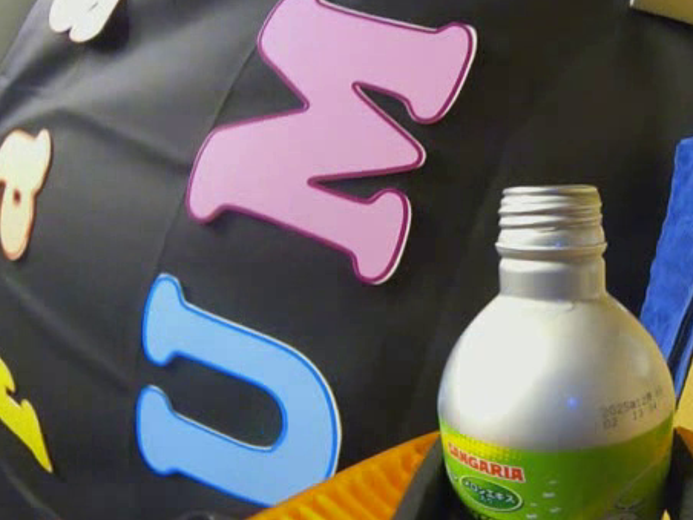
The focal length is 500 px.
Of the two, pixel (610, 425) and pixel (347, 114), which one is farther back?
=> Pixel (347, 114), by depth.
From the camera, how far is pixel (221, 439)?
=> It's about 61.0 centimetres away.
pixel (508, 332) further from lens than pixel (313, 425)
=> nope
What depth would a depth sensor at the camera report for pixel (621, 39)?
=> 51.3 centimetres, roughly.
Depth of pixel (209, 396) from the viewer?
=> Approximately 61.5 centimetres.
